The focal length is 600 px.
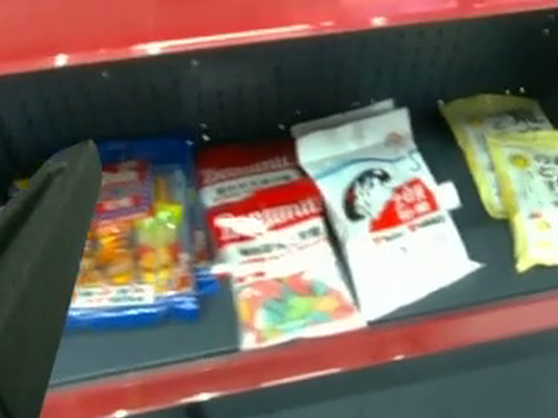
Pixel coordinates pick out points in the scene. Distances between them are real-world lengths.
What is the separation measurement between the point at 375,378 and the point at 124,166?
0.551m

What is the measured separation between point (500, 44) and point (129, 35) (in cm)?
61.1

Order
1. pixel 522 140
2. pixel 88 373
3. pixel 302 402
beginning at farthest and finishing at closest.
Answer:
pixel 302 402 > pixel 522 140 > pixel 88 373

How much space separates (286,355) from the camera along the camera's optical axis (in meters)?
0.599

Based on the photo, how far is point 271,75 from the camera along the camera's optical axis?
713mm

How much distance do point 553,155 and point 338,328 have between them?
346 millimetres

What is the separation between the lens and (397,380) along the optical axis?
977mm

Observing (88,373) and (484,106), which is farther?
(484,106)

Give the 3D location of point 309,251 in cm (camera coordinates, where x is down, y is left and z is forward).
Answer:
(4.5, -3.3, 61.7)

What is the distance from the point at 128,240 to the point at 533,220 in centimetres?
44.5

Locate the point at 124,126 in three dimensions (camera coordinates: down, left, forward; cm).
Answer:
(-10.1, 18.9, 72.5)

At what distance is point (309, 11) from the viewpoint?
10.73 inches

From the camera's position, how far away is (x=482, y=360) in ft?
3.282

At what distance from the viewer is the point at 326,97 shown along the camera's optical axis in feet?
2.473

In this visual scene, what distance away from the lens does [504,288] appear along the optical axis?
2.063ft

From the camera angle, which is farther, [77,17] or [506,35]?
[506,35]

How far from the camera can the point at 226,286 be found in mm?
625

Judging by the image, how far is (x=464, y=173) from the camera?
71.9cm

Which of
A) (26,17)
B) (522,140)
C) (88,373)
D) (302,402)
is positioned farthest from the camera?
(302,402)

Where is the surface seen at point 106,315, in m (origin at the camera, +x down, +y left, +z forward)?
(0.105, 0.169, 0.586)

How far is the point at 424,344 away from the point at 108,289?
13.12 inches

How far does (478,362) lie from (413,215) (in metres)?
0.479

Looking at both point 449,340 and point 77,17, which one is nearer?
point 77,17
